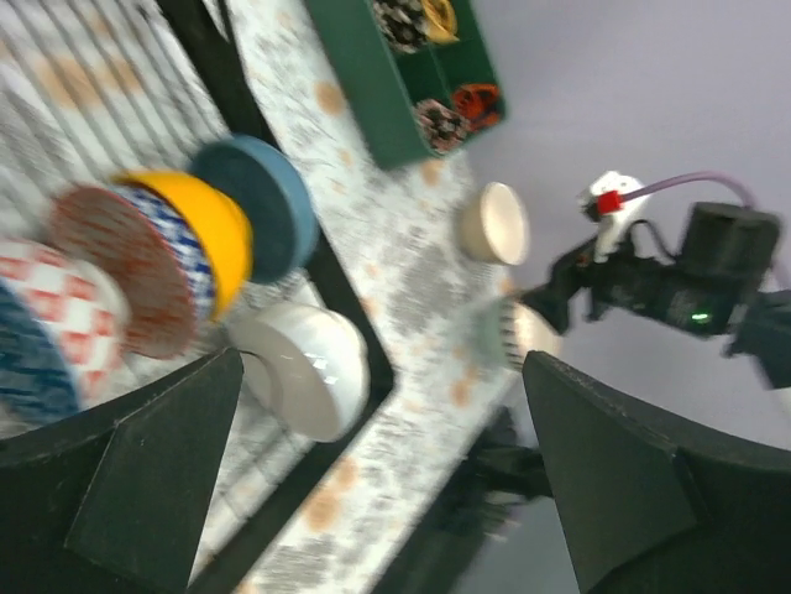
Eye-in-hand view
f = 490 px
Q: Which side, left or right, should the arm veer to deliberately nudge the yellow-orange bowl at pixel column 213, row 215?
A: Left
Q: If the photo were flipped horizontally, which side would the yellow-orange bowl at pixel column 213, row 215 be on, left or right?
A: Right
